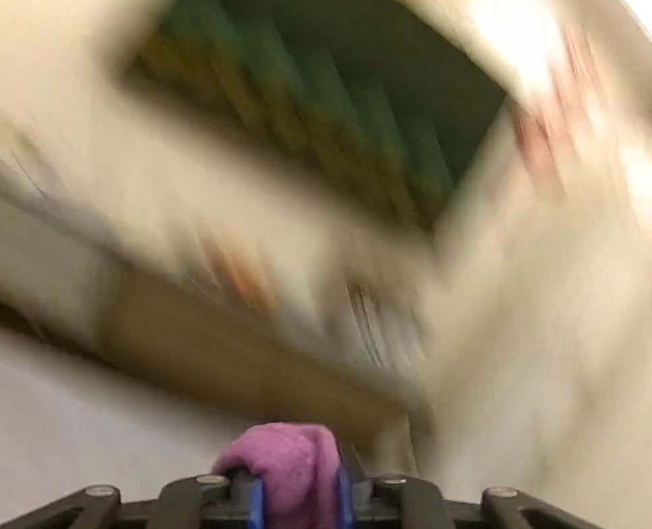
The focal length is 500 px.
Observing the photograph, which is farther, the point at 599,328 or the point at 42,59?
the point at 599,328

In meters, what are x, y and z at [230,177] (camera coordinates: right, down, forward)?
(-0.299, -0.283, 1.580)

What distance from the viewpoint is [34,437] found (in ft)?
1.02

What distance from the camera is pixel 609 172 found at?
1.88 meters

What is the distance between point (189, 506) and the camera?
0.09 metres

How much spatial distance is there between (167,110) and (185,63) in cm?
16.0

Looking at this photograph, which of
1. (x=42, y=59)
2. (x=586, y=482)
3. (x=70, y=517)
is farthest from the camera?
(x=586, y=482)

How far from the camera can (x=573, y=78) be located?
5.958 feet

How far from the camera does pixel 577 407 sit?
1773 mm

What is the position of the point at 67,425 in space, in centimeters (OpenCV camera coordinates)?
(-20.6, 12.3, 34.8)

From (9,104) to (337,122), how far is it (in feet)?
3.54

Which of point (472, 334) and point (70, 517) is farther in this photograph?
point (472, 334)

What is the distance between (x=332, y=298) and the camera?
1541 millimetres

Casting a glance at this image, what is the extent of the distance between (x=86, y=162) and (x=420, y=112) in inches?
43.18

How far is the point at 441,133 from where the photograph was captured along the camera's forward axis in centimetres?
170.6

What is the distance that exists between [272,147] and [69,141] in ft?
2.13

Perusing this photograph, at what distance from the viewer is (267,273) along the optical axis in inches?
59.10
